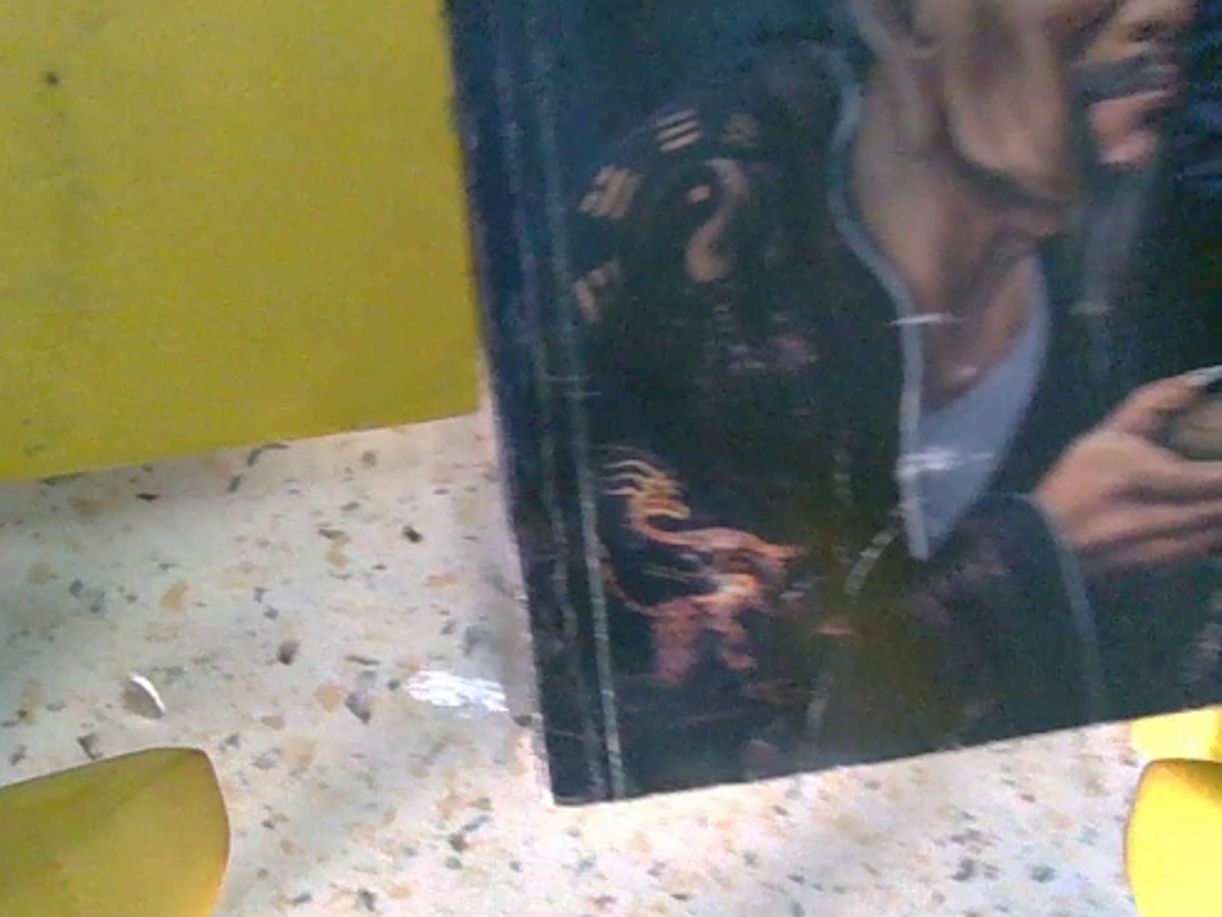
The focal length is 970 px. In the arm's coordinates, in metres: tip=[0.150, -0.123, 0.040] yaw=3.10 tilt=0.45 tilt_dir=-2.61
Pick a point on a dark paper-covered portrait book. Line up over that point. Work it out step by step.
Dark paper-covered portrait book: pixel (964, 224)
Where the gripper would land: (615, 725)
Offset right in the image ≈ 0.039 m
Offset up in the image ≈ 0.055 m
Image right, in the arm's axes = (cos(yaw), sin(yaw)) = (cos(3.10), sin(3.10)) = (-0.999, 0.042)
Image up, in the arm's axes = (-sin(yaw), cos(yaw)) = (-0.042, -0.999)
Move = offset right × image right + offset up × image up = 0.039 × (-0.999, 0.042) + 0.055 × (-0.042, -0.999) = (-0.041, -0.053) m
Goal = tip + move = (0.150, -0.123) + (-0.041, -0.053) = (0.109, -0.176) m
Length of the move = √((-0.041)² + (-0.053)²) = 0.067 m
Lined up before moving (within 0.02 m)? 0.067 ≥ 0.02, so no
